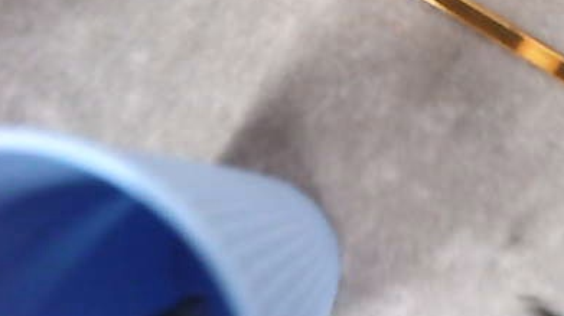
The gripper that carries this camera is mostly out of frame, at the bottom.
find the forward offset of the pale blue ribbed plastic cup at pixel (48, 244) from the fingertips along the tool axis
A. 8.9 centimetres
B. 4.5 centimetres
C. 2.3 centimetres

C.

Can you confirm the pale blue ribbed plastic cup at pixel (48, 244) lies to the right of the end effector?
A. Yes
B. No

B.

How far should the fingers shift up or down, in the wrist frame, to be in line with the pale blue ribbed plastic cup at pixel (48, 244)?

Up: 0.4 centimetres

